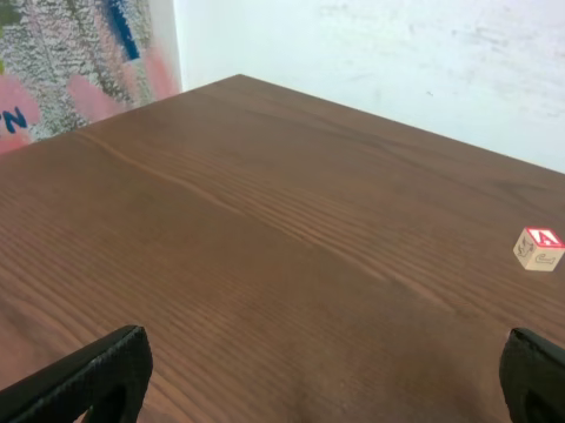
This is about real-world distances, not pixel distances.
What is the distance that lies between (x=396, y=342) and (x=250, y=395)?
11.3 centimetres

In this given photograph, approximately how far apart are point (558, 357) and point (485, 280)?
11.77 inches

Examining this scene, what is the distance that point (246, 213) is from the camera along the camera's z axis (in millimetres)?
405

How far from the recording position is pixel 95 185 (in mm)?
436

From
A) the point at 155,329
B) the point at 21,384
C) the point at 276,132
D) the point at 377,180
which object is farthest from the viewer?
the point at 276,132

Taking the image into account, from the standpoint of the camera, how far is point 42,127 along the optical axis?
2.277 feet

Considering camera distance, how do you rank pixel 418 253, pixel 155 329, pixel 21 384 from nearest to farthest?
pixel 21 384 < pixel 155 329 < pixel 418 253

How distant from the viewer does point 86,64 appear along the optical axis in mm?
716

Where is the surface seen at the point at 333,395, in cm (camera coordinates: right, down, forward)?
(3.4, 12.2, 25.0)

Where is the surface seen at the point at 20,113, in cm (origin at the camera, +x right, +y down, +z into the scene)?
(-41.8, -15.8, 65.8)

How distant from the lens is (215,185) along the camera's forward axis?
444 millimetres

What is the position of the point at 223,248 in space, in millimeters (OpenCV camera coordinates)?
(-53, 34, 360)

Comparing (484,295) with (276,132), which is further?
(276,132)

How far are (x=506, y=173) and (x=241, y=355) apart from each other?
1.433ft

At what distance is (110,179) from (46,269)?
0.460 feet

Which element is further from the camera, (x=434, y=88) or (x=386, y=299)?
(x=434, y=88)

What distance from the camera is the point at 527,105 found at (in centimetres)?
52.4

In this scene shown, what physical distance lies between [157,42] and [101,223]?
57.3cm

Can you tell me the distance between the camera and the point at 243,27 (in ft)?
2.47

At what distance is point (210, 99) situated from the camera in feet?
2.13

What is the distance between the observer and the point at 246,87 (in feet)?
2.32

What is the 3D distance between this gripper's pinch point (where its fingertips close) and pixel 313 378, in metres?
0.18

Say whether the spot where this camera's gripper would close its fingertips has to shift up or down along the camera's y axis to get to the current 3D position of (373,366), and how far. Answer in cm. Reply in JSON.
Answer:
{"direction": "down", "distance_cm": 7.6}

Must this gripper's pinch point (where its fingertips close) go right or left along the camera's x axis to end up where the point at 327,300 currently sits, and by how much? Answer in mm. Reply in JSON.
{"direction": "right", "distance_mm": 29}

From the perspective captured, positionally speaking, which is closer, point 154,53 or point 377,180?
point 377,180

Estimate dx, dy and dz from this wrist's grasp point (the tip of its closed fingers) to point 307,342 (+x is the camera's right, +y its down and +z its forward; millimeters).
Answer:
(10, 63, 187)

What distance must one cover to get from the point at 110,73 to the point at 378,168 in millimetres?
562
